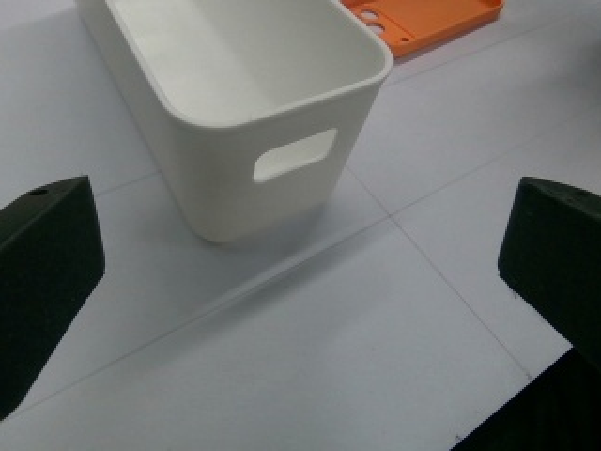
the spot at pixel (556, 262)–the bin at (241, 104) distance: 234 mm.
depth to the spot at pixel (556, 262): 78 mm.
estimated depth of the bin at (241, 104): 276 mm.
